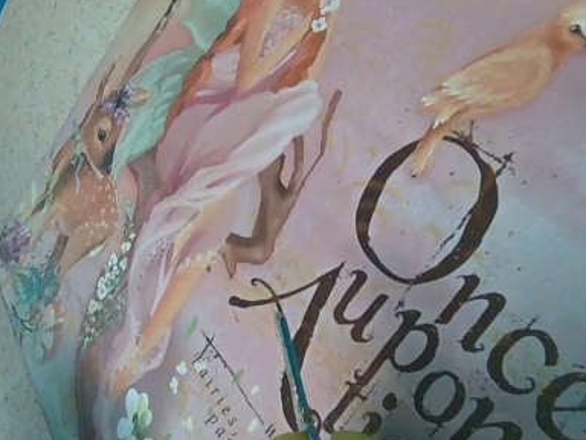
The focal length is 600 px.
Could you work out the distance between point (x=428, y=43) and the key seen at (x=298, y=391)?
That's roughly 6.9 cm.
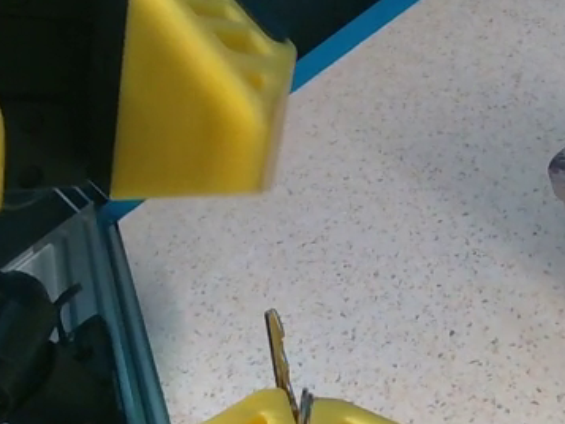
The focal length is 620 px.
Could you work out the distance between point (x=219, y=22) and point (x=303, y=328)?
That's roughly 33.7 cm.
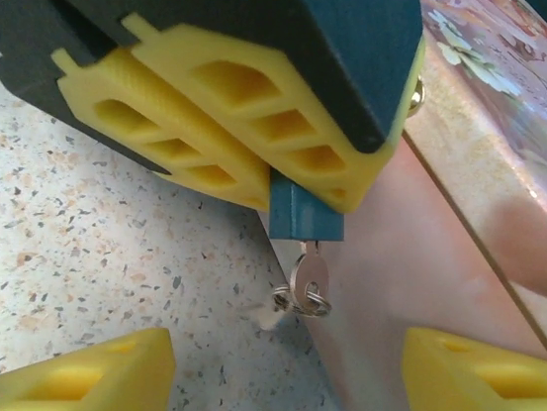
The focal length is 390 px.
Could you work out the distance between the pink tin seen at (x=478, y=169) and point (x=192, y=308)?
That's roughly 11.5 cm.
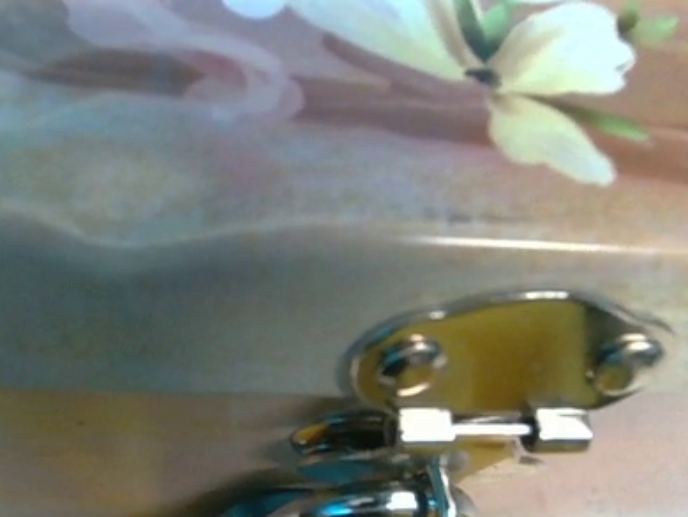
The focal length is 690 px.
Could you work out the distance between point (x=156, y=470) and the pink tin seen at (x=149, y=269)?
That's roughly 4.0 cm.
